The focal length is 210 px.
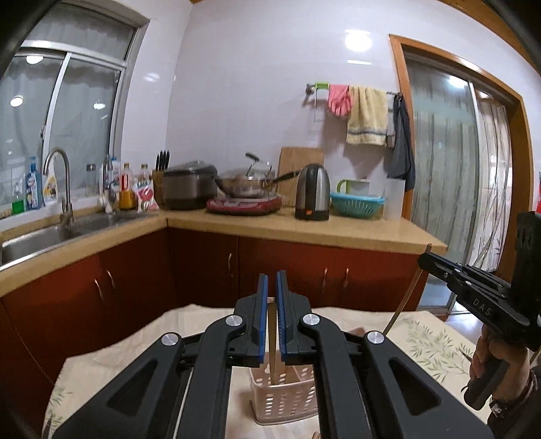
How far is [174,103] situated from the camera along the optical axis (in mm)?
1317

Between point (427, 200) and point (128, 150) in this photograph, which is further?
point (427, 200)

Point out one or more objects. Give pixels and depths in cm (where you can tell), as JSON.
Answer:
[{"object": "pale wooden chopstick", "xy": [272, 351]}, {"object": "glass door", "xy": [439, 162]}, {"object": "sink", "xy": [30, 236]}, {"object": "kettle", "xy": [312, 192], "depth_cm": 79.0}, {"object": "L-shaped kitchen counter", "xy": [304, 230], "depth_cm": 69.5}, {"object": "pink perforated utensil basket", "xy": [284, 398], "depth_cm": 20.1}]

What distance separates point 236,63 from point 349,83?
791 mm

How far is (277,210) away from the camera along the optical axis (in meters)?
1.006

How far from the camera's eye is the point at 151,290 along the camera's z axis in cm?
75.1

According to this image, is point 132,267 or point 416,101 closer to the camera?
point 132,267

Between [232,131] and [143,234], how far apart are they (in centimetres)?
88.9

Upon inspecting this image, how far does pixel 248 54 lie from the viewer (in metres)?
1.082

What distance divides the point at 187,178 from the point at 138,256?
1.439ft

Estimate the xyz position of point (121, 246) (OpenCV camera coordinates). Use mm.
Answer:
(-538, 70, 596)

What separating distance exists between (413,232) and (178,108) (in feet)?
5.716

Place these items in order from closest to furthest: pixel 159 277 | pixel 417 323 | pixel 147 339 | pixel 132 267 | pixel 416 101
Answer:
pixel 147 339
pixel 417 323
pixel 132 267
pixel 159 277
pixel 416 101

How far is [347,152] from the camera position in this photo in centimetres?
108.8

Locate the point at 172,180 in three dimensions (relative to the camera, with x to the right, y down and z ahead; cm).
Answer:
(-48.8, -22.9, 91.9)

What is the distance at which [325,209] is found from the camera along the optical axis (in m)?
0.830

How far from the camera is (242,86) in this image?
1.156 m

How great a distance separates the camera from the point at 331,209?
1119 millimetres
